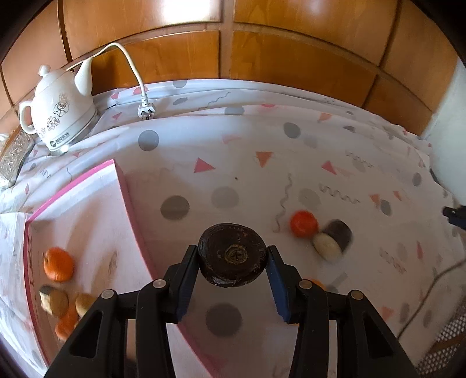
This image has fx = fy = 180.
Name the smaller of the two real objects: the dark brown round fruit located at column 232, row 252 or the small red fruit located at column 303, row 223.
small red fruit
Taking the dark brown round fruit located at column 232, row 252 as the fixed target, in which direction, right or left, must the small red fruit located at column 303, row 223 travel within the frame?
left
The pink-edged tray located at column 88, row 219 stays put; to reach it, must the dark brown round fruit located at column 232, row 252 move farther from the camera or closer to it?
farther
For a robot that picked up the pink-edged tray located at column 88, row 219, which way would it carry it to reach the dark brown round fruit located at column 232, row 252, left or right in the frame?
right
